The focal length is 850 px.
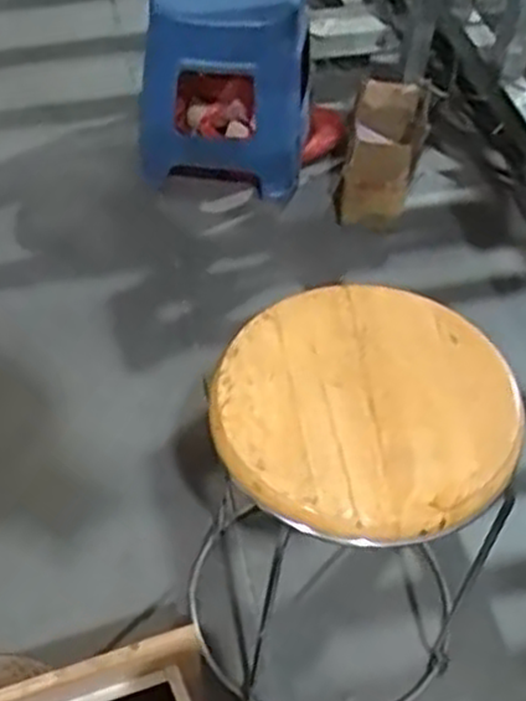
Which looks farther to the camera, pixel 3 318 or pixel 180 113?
pixel 180 113

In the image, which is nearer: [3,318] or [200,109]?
[3,318]

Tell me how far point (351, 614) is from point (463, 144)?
1.126m

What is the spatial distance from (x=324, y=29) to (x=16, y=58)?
692 mm

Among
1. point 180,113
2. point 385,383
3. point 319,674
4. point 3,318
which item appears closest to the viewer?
point 385,383

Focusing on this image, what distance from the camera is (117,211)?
171.0 centimetres

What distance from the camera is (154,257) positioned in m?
1.645

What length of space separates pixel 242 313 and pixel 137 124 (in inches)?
20.04

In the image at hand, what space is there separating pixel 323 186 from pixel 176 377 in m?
0.567

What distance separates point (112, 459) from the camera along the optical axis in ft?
4.226

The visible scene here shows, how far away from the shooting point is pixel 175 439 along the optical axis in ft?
4.266

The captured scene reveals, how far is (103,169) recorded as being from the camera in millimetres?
1757

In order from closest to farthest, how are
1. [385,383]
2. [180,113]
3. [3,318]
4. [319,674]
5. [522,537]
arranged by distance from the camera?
[385,383] → [319,674] → [522,537] → [3,318] → [180,113]

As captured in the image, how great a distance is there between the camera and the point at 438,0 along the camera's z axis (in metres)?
1.588

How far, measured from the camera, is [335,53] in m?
1.926

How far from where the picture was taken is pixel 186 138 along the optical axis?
66.45 inches

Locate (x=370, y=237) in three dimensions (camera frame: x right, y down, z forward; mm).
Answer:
(194, -202, 1671)

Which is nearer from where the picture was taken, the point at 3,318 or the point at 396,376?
the point at 396,376

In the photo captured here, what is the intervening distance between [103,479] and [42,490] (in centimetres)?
9.5

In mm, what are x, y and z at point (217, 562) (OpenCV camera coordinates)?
(-63, 300, 1170)

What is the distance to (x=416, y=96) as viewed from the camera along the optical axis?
1.702 meters

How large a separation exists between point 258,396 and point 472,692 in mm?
564

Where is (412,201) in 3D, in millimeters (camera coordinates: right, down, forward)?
(291, -286, 1806)
